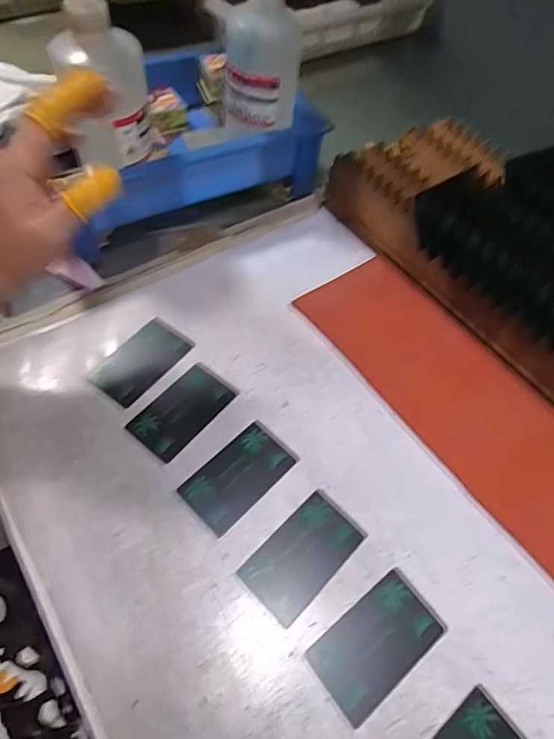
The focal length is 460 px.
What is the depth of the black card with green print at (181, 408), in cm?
38.3
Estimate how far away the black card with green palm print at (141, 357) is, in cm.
40.4
